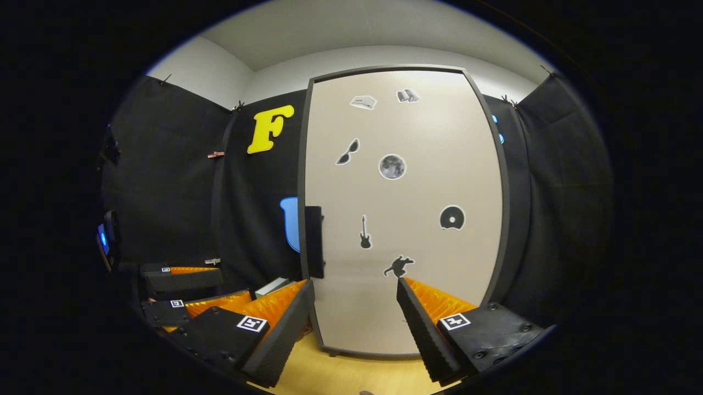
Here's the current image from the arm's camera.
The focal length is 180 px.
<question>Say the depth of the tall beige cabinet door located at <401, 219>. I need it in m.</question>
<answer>0.262 m</answer>
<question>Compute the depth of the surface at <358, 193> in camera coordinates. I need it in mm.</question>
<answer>284 mm</answer>
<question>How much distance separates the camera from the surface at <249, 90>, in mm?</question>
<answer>932 mm</answer>
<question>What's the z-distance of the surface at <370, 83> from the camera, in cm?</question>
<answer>28.3 cm</answer>
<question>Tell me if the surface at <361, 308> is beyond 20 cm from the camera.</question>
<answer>yes</answer>
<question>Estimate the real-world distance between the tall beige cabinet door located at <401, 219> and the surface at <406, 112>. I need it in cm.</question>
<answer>20.9 cm</answer>
